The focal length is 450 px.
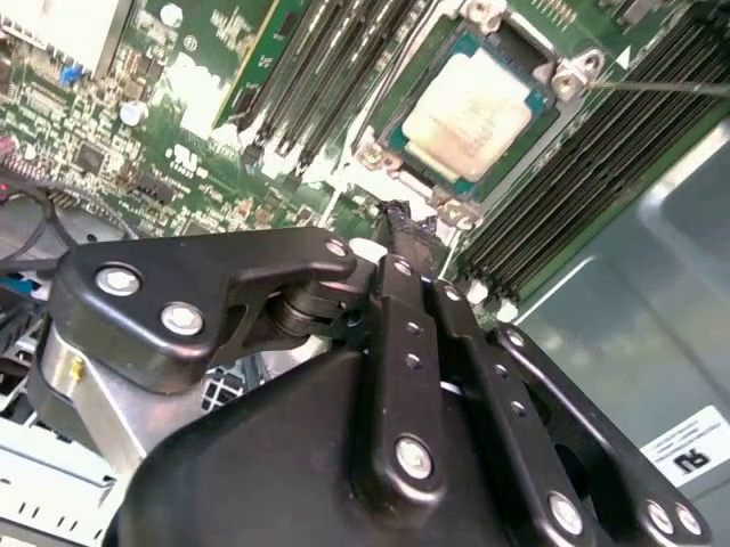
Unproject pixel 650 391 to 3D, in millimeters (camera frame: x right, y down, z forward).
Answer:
(102, 43, 160)

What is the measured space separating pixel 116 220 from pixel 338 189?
115 mm

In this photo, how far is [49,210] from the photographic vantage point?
0.217 metres

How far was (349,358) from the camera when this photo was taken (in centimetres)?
8.6

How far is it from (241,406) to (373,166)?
0.502 ft

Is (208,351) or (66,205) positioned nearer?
(208,351)

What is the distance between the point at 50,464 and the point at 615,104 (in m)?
0.296

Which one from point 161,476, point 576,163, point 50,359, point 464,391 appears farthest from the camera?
point 576,163

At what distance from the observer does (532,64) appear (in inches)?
7.15

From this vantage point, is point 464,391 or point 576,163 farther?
point 576,163

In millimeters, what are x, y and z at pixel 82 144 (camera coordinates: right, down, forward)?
(-129, -59, 207)

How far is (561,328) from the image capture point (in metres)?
0.213

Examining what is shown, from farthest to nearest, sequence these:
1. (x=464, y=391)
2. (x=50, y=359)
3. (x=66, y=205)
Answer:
(x=66, y=205)
(x=464, y=391)
(x=50, y=359)

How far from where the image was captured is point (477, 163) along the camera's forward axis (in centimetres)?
19.7

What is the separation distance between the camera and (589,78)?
0.603 feet

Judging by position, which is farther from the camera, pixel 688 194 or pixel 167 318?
pixel 688 194

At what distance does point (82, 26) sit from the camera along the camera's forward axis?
0.175 metres

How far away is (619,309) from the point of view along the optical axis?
7.46 inches

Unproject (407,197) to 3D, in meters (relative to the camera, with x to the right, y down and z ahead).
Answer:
(0.020, -0.034, 0.208)

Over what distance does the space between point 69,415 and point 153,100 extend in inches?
6.31

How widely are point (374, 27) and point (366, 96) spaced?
26 millimetres

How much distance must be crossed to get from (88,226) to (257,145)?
119 mm

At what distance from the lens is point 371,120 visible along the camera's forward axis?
7.68 inches
